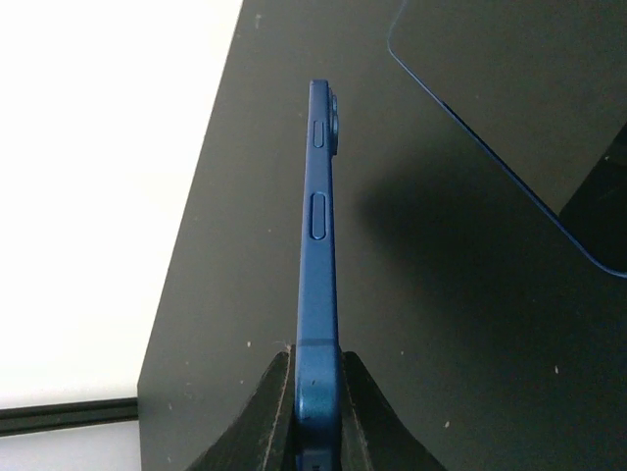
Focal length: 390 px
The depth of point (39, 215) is 45.5 cm.
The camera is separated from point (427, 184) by 15.9 cm.
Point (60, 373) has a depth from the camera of 59.8 cm.
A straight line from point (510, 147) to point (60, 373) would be 70.5 cm long.
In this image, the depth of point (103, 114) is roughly 42.2 cm.
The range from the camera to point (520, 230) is 12.3 cm.
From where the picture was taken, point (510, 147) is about 12.4 cm away.
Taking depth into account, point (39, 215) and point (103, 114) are 14.9 cm apart.
